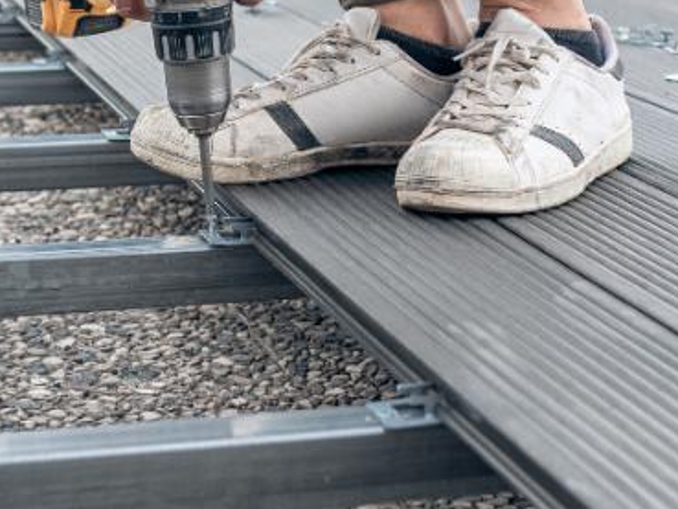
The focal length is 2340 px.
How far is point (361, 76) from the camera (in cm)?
179.9
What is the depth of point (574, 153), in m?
1.719
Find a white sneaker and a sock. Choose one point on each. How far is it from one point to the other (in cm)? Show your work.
White sneaker: pixel (309, 113), depth ≈ 178.2 cm
Sock: pixel (568, 41), depth ≈ 181.3 cm
Difference across the image ≈ 21.1 cm
Depth difference = 181.3 - 178.2 = 3.1 cm
Distance = √(difference across the image² + depth difference²) = √(21.1² + 3.1²) = 21.3 cm
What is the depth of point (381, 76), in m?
1.803
